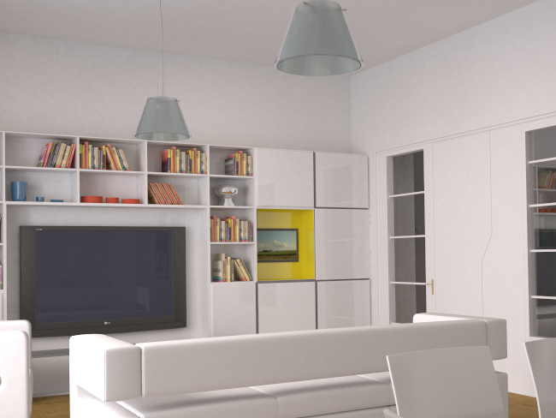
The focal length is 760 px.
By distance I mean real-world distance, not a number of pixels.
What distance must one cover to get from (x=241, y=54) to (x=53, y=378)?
3.91 metres

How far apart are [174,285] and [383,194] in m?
2.59

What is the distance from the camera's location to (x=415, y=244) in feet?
31.3

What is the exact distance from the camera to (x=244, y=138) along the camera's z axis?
873 cm

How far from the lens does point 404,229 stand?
9.00 metres

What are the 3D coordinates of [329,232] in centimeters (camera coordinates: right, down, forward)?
(60, 27, 871)

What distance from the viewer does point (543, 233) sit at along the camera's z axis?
258 inches

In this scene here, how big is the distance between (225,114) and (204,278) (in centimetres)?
189

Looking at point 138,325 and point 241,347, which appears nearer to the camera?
point 241,347

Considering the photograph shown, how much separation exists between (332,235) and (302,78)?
1938 mm

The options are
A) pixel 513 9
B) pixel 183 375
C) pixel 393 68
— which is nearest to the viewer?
pixel 183 375

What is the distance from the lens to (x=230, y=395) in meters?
4.16

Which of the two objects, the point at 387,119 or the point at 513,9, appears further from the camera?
the point at 387,119

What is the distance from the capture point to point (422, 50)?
8.11 metres

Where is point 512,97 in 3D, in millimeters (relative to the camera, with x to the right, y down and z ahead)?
(2154, -1025, 6879)

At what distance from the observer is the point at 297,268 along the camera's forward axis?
8829 millimetres

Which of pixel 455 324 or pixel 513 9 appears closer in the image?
pixel 455 324

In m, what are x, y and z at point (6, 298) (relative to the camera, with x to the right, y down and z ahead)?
(-2.50, 0.83, 7.15)

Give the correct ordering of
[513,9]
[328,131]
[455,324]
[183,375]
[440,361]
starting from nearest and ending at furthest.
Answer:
[440,361], [183,375], [455,324], [513,9], [328,131]

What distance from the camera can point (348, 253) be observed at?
347 inches

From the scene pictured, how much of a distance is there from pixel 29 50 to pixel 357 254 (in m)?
4.13

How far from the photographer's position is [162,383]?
3814 mm

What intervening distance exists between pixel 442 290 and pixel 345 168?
6.45ft
